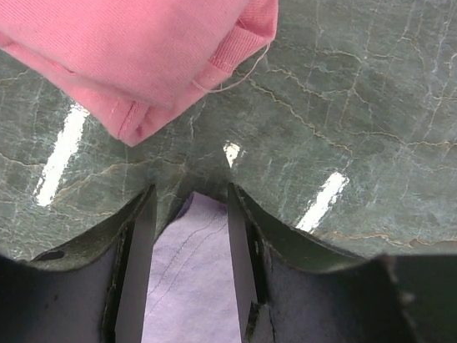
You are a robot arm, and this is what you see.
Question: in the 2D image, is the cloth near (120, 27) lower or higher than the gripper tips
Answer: higher

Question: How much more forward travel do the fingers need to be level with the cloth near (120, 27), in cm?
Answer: 0.6

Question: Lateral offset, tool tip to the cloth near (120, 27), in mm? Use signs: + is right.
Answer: -20

